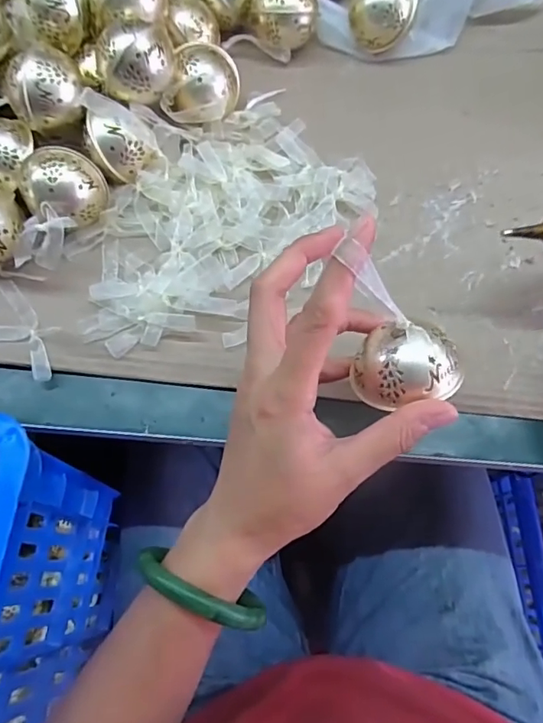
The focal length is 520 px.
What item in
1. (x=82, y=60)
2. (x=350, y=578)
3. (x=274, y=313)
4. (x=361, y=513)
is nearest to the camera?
(x=274, y=313)

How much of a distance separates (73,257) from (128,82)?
12.9 cm

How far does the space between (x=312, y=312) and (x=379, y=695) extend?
30.8 centimetres

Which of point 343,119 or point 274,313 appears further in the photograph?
point 343,119

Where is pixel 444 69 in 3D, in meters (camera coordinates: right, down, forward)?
(0.150, -0.254, 0.456)

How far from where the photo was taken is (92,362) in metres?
0.369

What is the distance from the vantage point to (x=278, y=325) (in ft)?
0.876

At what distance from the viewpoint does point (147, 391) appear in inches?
14.43

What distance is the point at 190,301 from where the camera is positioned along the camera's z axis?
0.363m

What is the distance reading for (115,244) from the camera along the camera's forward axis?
0.398m

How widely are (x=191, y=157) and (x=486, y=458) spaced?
297mm

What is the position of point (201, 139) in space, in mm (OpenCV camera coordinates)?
(-55, -174, 410)

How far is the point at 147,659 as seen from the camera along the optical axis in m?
0.267

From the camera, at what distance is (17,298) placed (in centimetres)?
38.2

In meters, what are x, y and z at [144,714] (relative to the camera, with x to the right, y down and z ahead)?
(-0.066, 0.184, 0.272)

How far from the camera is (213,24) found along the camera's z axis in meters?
0.427

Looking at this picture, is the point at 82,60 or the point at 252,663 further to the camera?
the point at 252,663

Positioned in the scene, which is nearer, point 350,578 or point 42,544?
point 42,544

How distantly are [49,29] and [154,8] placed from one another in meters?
0.077

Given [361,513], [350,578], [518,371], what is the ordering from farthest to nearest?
[361,513]
[350,578]
[518,371]

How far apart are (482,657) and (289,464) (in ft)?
1.055

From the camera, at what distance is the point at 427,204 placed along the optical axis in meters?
0.408

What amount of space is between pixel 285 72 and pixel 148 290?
24.4cm
